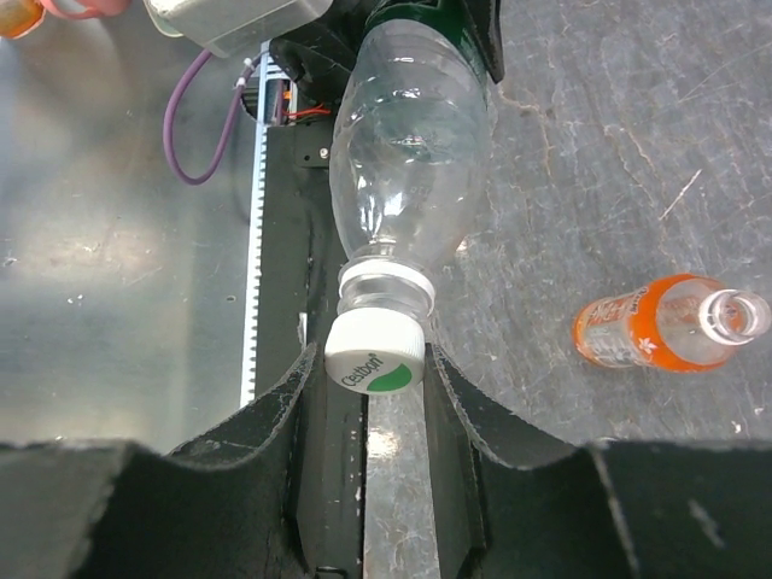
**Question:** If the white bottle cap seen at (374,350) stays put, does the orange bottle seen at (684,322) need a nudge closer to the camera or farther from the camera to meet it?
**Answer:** Closer.

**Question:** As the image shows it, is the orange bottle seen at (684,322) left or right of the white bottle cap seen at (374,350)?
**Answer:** Right.

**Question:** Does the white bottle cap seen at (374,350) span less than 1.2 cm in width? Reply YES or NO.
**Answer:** NO.

